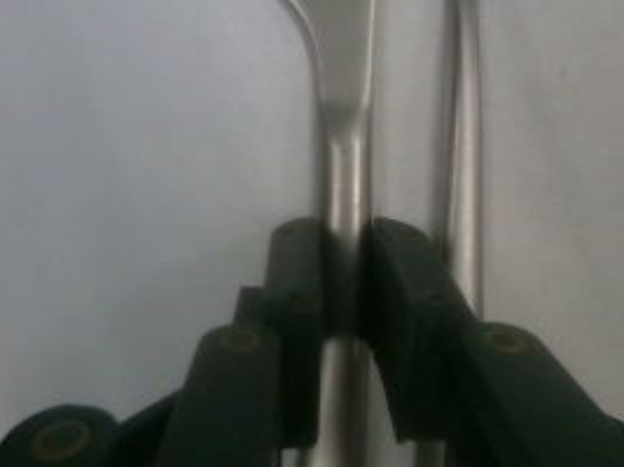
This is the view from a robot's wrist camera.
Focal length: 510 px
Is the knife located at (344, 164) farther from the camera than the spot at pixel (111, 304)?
Nope
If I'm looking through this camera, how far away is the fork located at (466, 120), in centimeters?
About 11 centimeters.
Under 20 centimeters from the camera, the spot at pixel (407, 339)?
Yep
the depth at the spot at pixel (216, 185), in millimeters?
About 110 millimeters from the camera.
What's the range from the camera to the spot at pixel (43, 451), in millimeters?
About 52 millimeters.
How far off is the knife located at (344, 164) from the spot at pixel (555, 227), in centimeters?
Just about 5 centimeters.
